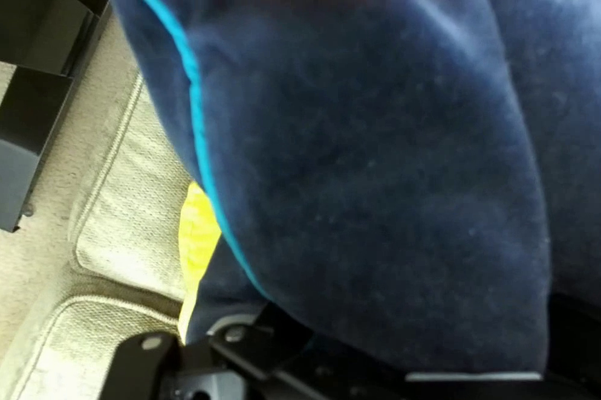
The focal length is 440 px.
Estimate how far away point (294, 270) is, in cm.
9.5
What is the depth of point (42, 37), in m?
0.541
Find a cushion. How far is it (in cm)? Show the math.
Position in the image: (124, 219)
Opposite edges: (125, 283), (136, 80)
Size in pixels = √((136 − 125)² + (283 − 80)²) = 203 px
Actual size ≈ 20.7 cm
Depth = focal length × actual size ÷ size in pixels = 440 × 20.7 ÷ 203 = 44.9 cm
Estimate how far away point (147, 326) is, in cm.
45.6
